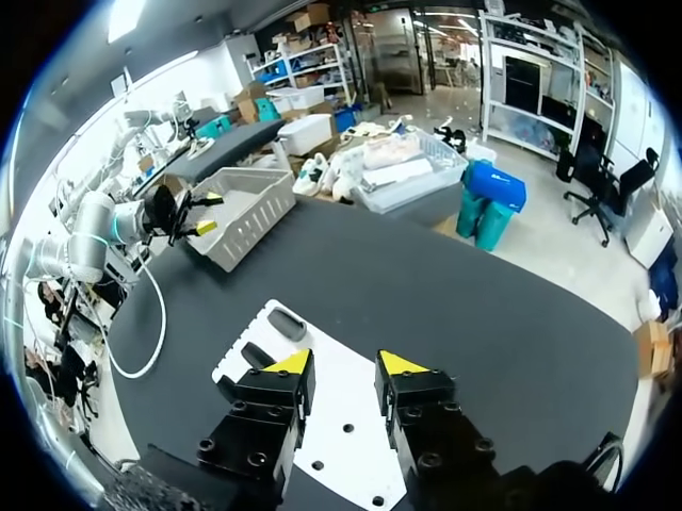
> Report the depth difference of the spot at (288, 115) with respect to the spot at (518, 363).
2071 mm.
> Report the depth difference of the spot at (165, 279) with respect to the white stand plate near (329, 415).
223 mm.
> Report the depth difference of the spot at (309, 110) with respect to the spot at (323, 127).
637 mm.
> Report the depth difference of the spot at (509, 117) with respect to the spot at (516, 300).
1465 mm.
> How long would a straight line from the spot at (509, 117) to the spot at (518, 363) be?
3039 mm.
> Find the real distance, not the image one, between the spot at (516, 300) and the white stand plate near (329, 415).
289 mm.
